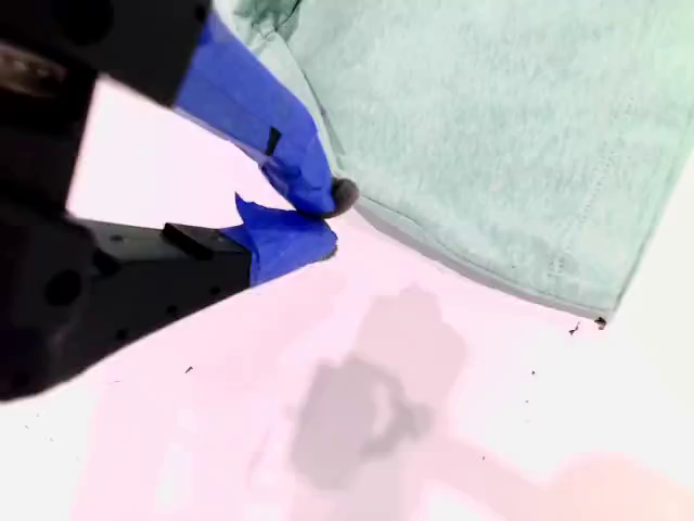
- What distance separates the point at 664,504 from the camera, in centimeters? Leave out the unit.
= 12.6
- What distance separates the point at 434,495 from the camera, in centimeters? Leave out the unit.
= 14.9
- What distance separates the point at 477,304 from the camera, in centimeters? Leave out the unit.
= 16.1
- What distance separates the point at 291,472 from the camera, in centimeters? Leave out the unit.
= 17.5
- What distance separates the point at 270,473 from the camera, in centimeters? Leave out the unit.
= 17.9
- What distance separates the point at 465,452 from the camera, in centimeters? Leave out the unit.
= 14.8
